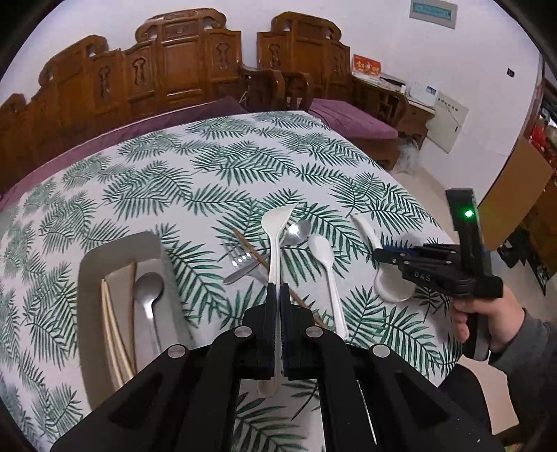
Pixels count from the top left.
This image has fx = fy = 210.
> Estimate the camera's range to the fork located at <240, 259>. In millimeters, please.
272
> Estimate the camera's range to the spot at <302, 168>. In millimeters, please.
420
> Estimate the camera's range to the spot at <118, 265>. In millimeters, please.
229
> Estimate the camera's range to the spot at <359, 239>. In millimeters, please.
314
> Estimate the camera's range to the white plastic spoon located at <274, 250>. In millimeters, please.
154
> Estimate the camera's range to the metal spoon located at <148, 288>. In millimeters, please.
222
